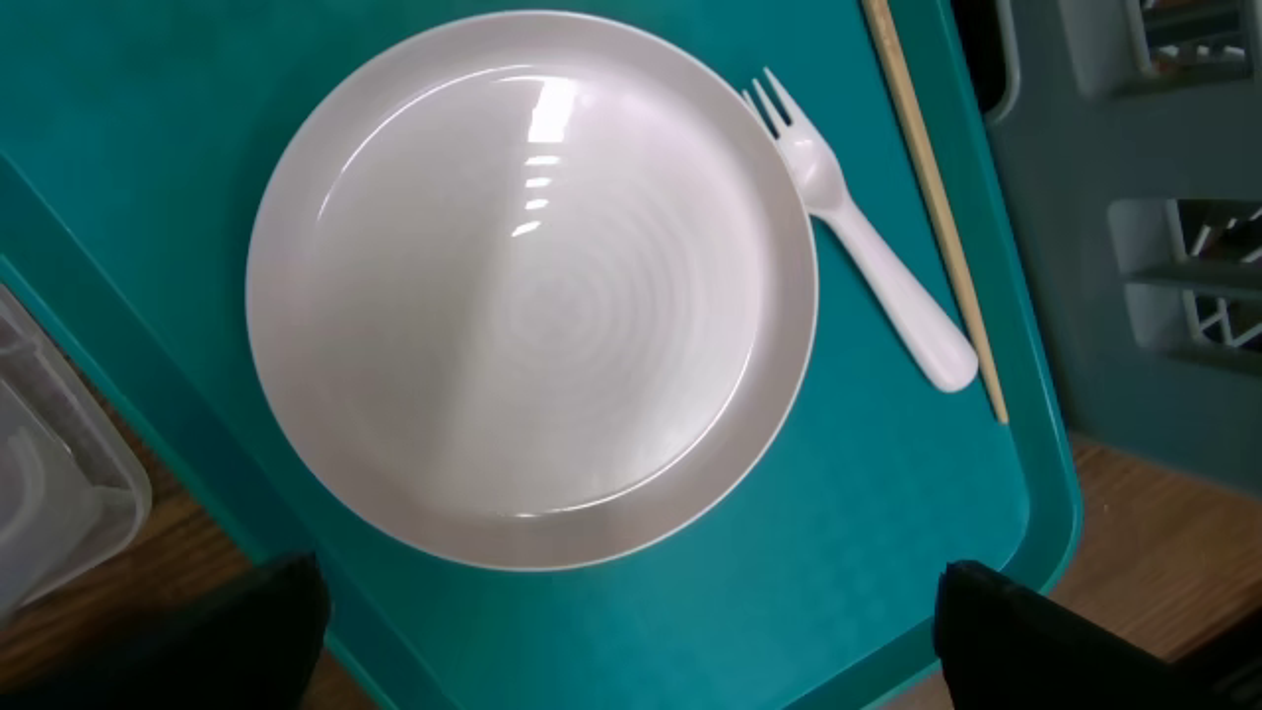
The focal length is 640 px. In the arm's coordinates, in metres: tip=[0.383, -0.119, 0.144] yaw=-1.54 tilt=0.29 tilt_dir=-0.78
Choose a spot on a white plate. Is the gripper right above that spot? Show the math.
White plate: pixel (533, 275)
Going straight down, the gripper lands at: (544, 350)
Offset right in the picture ≈ -0.003 m
Offset up in the picture ≈ 0.027 m
Picture right, in the arm's axes = (cos(yaw), sin(yaw)) = (cos(-1.54), sin(-1.54)) = (0.031, -1.000)
Picture up, in the arm's axes = (-sin(yaw), cos(yaw)) = (1.000, 0.031)
Move = offset right × picture right + offset up × picture up = -0.003 × (0.031, -1.000) + 0.027 × (1.000, 0.031) = (0.027, 0.004) m
Target = tip + move = (0.383, -0.119) + (0.027, 0.004) = (0.410, -0.115) m
Distance to move = √(0.027² + 0.004²) = 0.027 m
Lined up (within 0.02 m)? 0.027 ≥ 0.02, so no
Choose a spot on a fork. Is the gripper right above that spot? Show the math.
Fork: pixel (943, 355)
Going straight down, the gripper lands at: (544, 350)
Offset right in the picture ≈ 0.163 m
Offset up in the picture ≈ -0.008 m
Picture right, in the arm's axes = (cos(yaw), sin(yaw)) = (cos(-1.54), sin(-1.54)) = (0.031, -1.000)
Picture up, in the arm's axes = (-sin(yaw), cos(yaw)) = (1.000, 0.031)
Move = offset right × picture right + offset up × picture up = 0.163 × (0.031, -1.000) + (-0.008) × (1.000, 0.031) = (-0.003, -0.163) m
Target = tip + move = (0.383, -0.119) + (-0.003, -0.163) = (0.380, -0.282) m
Distance to move = √((-0.003)² + (-0.163)²) = 0.163 m
Lined up (within 0.02 m)? 0.163 ≥ 0.02, so no
